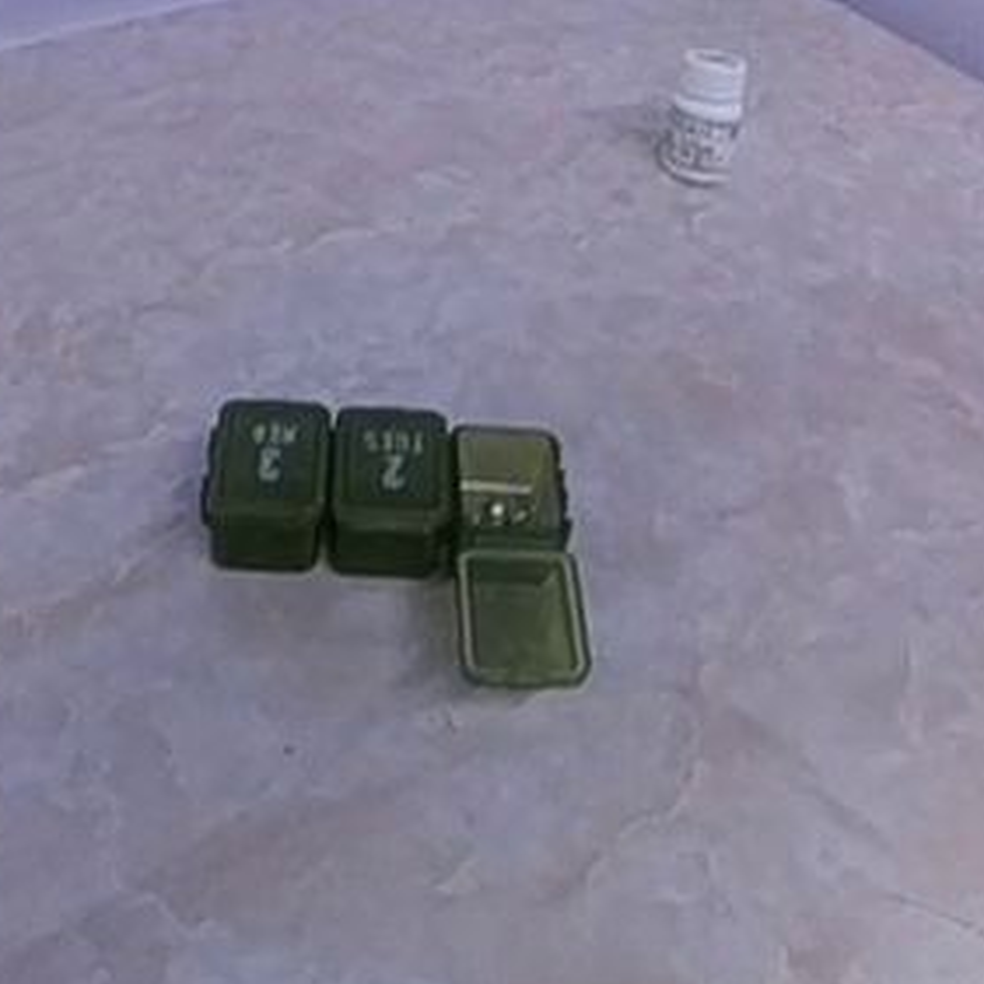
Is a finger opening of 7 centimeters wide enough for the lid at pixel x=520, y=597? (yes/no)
Yes
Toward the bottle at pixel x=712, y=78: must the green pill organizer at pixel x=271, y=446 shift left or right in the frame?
Right
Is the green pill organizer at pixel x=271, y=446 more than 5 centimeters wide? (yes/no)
No
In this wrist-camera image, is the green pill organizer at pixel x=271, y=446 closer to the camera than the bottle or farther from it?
Closer
